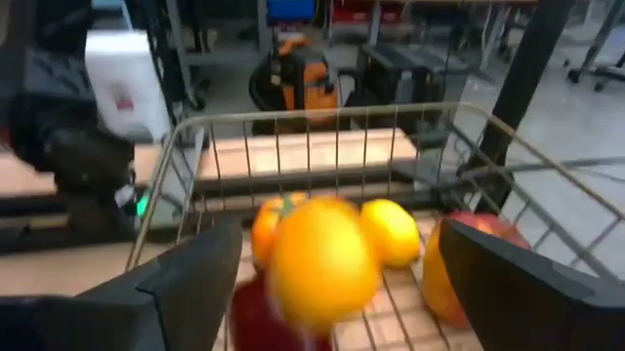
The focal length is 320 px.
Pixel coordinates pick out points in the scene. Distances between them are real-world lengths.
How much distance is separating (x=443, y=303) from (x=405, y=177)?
18.5 cm

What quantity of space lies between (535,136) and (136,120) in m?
2.712

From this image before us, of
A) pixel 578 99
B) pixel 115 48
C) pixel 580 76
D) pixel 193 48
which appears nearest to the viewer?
pixel 115 48

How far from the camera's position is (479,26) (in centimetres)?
312.4

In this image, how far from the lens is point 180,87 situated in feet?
7.530

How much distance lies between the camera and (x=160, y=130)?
1.974 metres

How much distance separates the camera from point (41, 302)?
0.116 ft

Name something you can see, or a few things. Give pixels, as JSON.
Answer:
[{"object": "orange", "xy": [320, 258]}]

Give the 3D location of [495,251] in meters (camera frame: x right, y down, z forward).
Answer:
(0.046, 0.019, 0.081)

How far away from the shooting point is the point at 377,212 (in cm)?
29.5

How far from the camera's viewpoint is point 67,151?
0.800 ft

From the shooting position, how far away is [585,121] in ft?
8.143

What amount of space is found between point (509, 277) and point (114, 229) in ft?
1.112

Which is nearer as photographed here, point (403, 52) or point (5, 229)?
point (5, 229)

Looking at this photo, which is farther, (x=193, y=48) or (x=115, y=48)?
(x=193, y=48)

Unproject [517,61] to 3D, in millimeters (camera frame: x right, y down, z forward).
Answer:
(909, -519, 1414)

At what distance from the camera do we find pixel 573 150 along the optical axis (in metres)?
2.130

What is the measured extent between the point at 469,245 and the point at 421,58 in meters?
2.042
